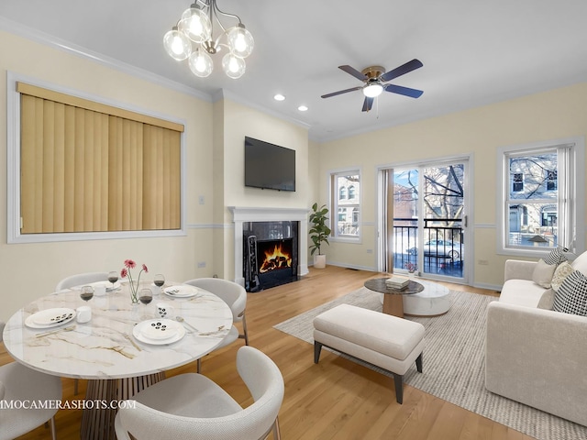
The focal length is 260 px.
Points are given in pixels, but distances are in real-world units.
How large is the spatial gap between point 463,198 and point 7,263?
6.24 metres

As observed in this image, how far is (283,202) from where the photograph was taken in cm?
502

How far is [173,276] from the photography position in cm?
378

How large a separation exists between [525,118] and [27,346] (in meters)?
5.77

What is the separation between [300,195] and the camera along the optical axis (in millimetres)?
5344

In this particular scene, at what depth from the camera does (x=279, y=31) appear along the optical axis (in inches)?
104

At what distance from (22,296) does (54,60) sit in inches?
98.4

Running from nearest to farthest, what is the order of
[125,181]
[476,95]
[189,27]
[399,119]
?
[189,27] < [125,181] < [476,95] < [399,119]

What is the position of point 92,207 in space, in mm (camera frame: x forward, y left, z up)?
(3078, 2352, 145)

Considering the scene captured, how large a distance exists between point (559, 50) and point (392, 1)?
89.0 inches

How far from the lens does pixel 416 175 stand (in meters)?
5.26

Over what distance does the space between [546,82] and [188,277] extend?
229 inches

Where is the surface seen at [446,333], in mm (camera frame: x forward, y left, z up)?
(2695, -1562, -1159)

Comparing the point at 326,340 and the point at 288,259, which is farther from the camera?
the point at 288,259

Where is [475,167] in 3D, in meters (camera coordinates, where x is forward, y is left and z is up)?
(4.39, -3.04, 0.88)

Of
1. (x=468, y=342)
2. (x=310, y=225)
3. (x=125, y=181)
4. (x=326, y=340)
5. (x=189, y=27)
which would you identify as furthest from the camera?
(x=310, y=225)

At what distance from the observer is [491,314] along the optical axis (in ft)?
5.69

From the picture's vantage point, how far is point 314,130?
231 inches

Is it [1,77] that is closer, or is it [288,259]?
[1,77]

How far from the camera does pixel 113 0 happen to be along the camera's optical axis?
2283 millimetres

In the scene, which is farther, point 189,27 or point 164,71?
point 164,71

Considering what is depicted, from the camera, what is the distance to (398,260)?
586cm

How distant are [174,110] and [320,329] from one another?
3.53 metres
